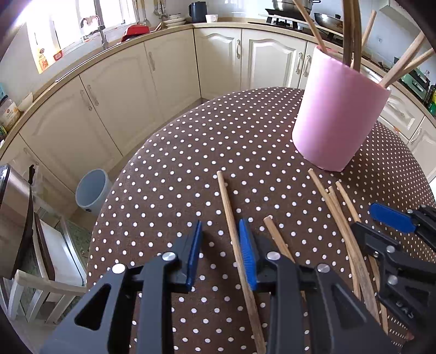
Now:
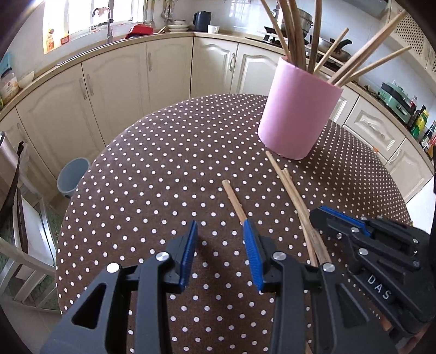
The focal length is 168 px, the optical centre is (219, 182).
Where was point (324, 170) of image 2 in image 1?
[366, 179]
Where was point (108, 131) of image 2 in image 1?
[120, 136]
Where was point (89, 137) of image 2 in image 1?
[101, 146]
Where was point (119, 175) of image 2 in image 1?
[138, 222]
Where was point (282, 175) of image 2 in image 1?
[328, 197]
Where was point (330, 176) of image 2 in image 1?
[371, 186]
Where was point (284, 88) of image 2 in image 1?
[328, 91]
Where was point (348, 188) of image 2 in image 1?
[388, 196]
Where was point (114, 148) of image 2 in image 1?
[126, 183]
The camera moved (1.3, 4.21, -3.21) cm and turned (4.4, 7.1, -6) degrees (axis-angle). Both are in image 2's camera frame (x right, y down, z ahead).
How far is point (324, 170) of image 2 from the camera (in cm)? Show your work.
In image 1: (366, 179)
Lens distortion: too large to triangulate
Depth ≈ 19.6 cm
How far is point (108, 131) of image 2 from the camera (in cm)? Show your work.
In image 1: (120, 136)
Lens distortion: too large to triangulate
Depth ≈ 90.5 cm
